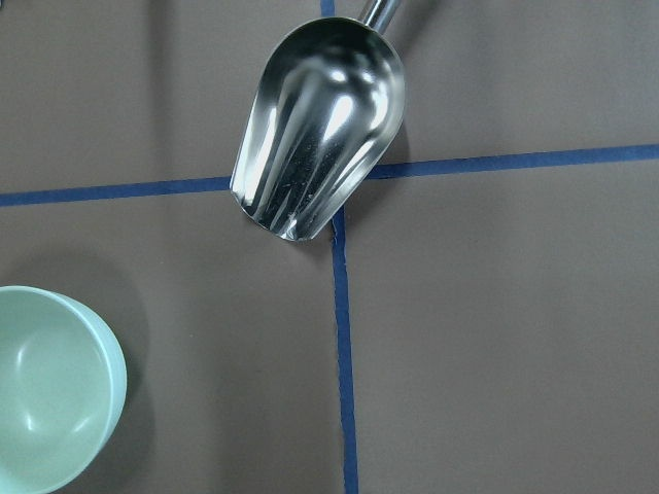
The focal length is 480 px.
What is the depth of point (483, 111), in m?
0.33
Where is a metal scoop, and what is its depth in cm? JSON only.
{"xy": [318, 124], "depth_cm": 31.9}
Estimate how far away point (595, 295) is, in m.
0.32
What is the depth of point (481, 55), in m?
0.33
